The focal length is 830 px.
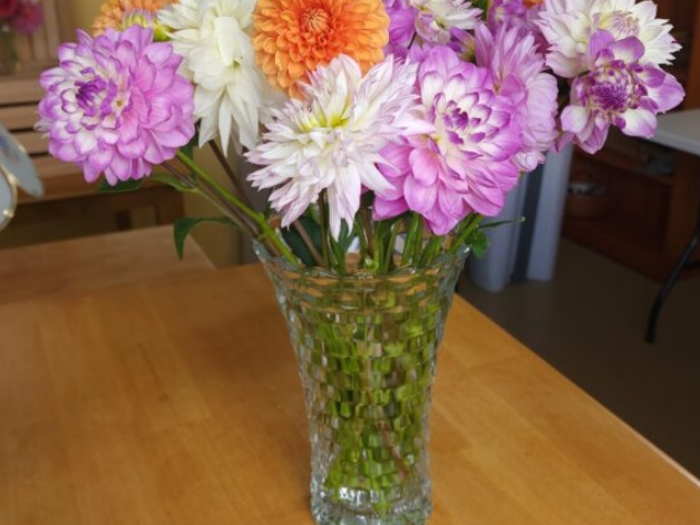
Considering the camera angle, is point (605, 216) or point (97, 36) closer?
point (97, 36)

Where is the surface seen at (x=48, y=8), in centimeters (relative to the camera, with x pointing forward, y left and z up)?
(227, 82, 69)

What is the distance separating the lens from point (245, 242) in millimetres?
2180

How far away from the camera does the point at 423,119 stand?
477mm

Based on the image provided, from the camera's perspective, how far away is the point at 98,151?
49cm

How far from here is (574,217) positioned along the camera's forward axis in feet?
9.92

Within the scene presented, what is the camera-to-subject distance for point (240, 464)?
82 centimetres

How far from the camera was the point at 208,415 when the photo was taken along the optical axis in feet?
2.94

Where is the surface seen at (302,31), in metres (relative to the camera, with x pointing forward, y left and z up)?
(0.47, 0.03, 0.13)

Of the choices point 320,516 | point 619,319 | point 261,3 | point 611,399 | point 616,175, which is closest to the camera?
point 261,3

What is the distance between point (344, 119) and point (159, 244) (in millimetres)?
1357

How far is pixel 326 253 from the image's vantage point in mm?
604

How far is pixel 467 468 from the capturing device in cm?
81

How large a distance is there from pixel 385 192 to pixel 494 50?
0.12 meters

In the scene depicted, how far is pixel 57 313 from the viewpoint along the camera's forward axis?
3.65 ft

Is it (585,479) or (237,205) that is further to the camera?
(585,479)

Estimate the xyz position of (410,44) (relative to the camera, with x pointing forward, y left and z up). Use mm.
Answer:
(553, -40, 145)

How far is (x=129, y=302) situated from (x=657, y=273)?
2.01 metres

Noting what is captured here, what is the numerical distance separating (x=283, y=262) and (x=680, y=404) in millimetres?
1703

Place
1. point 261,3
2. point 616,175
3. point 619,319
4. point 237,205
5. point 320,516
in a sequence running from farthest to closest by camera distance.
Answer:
1. point 616,175
2. point 619,319
3. point 320,516
4. point 237,205
5. point 261,3

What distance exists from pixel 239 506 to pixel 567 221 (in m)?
2.47

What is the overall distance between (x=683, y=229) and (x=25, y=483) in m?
2.31

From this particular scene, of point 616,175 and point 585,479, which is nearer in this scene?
point 585,479
